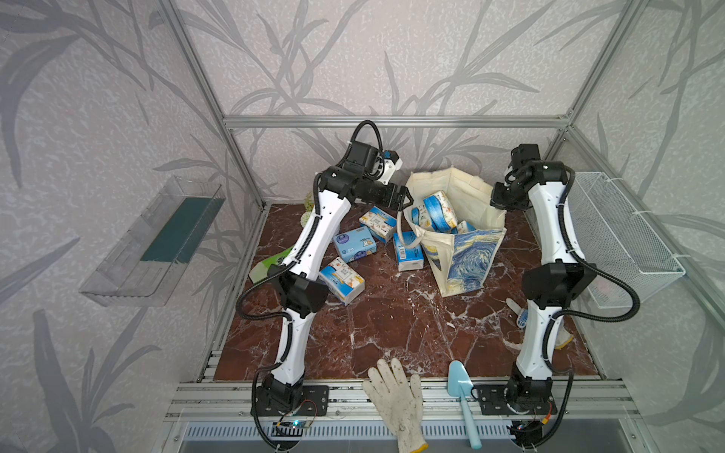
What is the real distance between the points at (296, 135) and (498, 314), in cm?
93.9
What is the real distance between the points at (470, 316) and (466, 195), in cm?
40.5
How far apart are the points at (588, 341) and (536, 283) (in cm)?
54.1
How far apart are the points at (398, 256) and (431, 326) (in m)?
0.251
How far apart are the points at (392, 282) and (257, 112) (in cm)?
74.9
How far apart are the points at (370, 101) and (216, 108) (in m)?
0.502
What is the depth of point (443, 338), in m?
0.862
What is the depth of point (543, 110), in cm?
95.5
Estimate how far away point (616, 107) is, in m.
0.804
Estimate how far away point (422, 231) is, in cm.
78.0
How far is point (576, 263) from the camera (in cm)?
53.2
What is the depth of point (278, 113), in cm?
95.7
